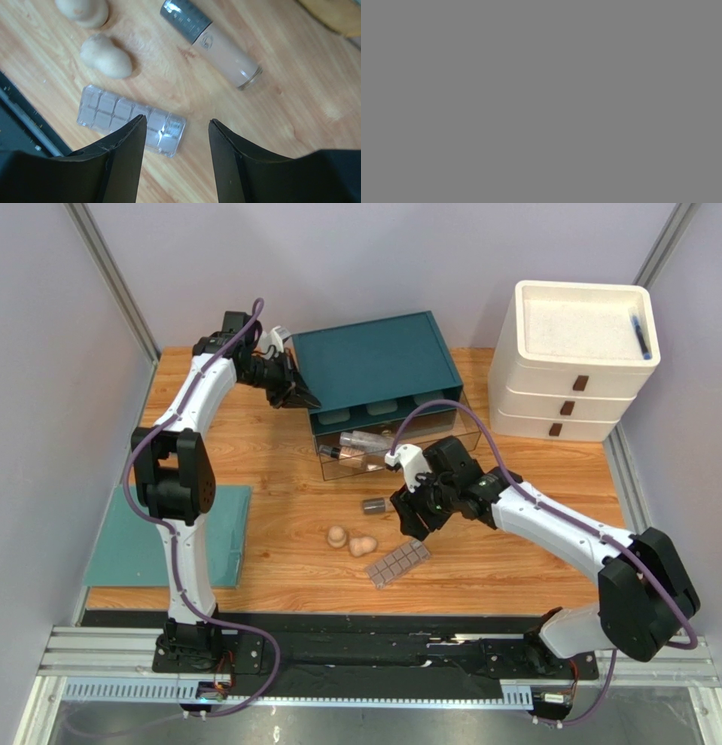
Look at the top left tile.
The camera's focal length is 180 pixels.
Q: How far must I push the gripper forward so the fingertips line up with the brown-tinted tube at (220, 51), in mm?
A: approximately 66 mm
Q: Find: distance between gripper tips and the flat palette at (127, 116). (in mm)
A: approximately 90 mm
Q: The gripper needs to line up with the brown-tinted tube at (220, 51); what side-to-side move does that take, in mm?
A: 41 mm right
